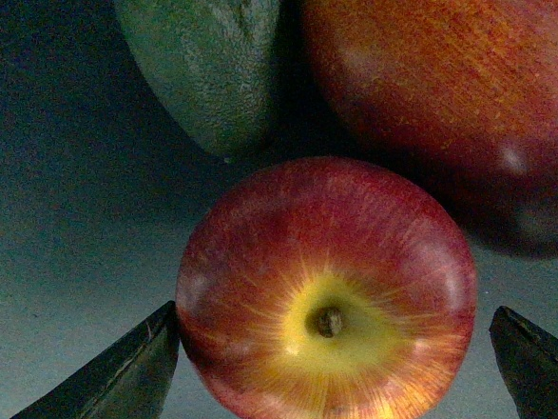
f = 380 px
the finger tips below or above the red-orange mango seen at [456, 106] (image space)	Below.
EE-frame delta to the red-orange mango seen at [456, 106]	Right by 1 inch, up by 2 inches, forward by 1 inch.
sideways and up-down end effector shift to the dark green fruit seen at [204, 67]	Left by 1 inch, up by 2 inches.
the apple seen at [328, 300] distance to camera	3 inches.
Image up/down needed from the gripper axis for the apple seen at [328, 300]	Up.
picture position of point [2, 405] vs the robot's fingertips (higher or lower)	Lower.
